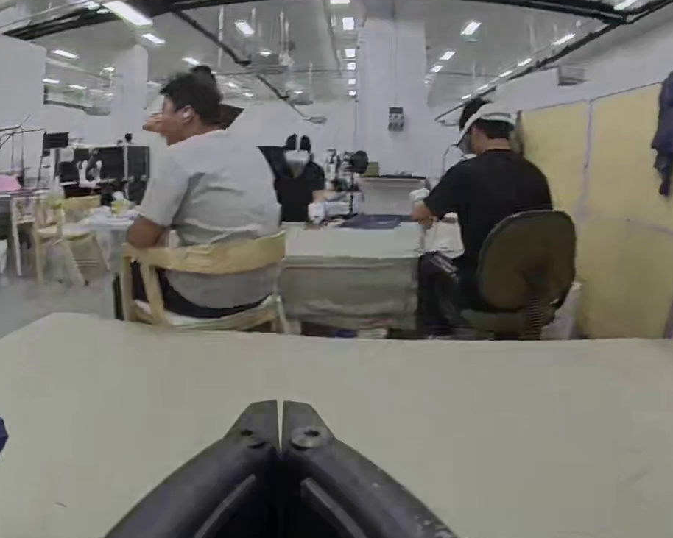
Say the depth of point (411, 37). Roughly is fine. 20 ft
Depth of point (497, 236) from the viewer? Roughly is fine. 5 ft
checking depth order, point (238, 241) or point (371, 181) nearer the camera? Point (238, 241)
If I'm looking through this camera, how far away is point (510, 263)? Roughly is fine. 5 ft
